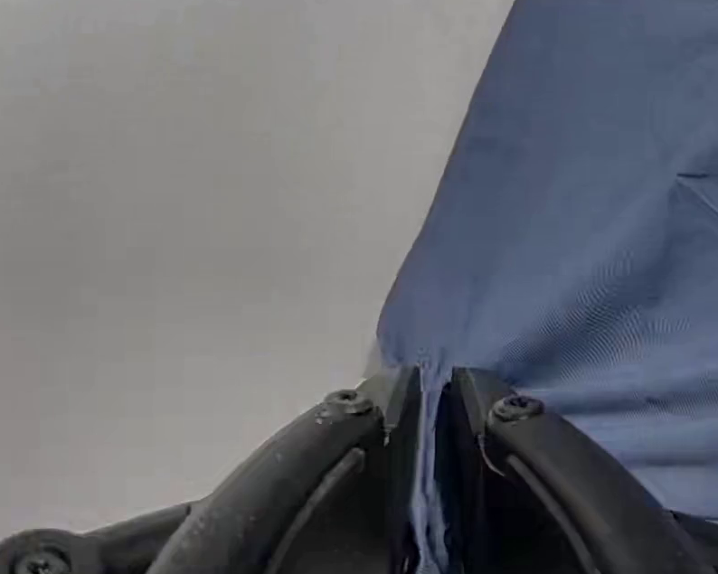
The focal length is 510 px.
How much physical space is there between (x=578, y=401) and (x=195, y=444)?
0.116 meters

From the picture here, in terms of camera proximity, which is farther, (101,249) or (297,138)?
(297,138)

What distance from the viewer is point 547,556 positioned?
70mm

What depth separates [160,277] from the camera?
0.181 m

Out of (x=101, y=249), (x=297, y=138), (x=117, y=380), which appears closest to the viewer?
(x=117, y=380)

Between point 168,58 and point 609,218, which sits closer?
point 609,218

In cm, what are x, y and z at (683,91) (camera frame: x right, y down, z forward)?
(17.6, -10.0, 22.5)

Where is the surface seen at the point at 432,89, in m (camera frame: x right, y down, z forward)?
(0.035, -0.096, 0.236)

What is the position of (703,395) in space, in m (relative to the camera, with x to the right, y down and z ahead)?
(0.109, 0.042, 0.143)

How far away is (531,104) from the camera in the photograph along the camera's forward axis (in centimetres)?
21.9

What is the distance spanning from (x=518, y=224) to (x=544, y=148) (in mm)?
46

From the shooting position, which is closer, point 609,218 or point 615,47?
point 609,218

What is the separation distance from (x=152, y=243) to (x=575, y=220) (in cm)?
16.1

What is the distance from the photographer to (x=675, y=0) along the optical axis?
0.282 m

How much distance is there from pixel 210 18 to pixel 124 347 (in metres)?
0.205

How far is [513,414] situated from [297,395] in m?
0.086

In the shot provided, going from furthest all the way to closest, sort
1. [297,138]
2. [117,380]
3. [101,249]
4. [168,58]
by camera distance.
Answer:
[168,58] → [297,138] → [101,249] → [117,380]

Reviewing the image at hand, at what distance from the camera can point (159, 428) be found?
0.503 feet

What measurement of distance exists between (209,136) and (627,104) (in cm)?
20.2

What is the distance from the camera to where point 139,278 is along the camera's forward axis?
180 millimetres

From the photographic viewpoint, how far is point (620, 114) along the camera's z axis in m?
0.215

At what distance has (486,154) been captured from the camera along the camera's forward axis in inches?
8.05

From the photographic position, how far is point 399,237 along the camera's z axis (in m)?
0.189
